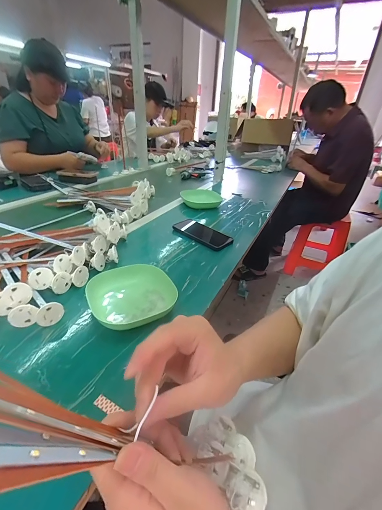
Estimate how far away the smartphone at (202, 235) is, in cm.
66.5
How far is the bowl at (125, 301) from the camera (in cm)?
42.8
